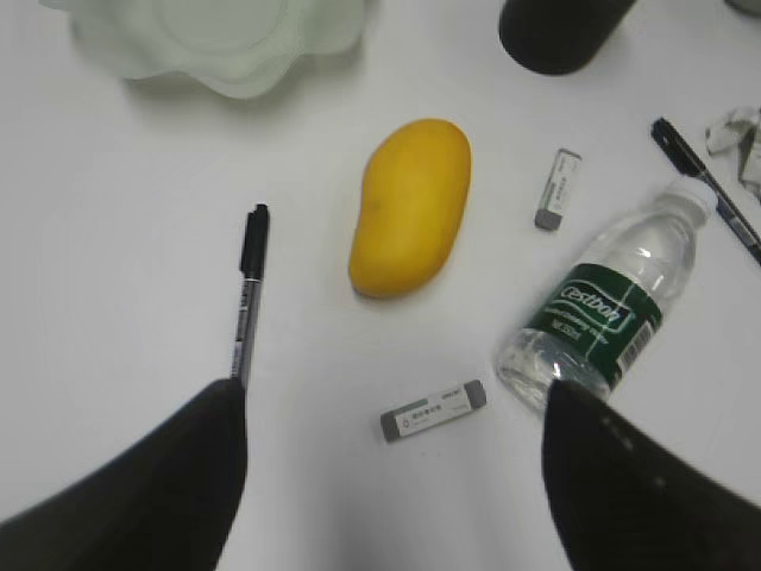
Of the pen at (687, 163) and the bottle at (596, 324), the object with the smaller distance to the gripper's fingertips is the bottle.
The answer for where the eraser at (440, 407) is vertically in the image relative to the pen at (687, 163) is down.
Toward the mango at (416, 183), the eraser at (440, 407) must move in the image in this vertical direction: up.
The sideways direction that takes the gripper toward the eraser at (440, 407) is right.
Measured against the mango at (416, 183), the bottle at (596, 324) falls to the right in the image.
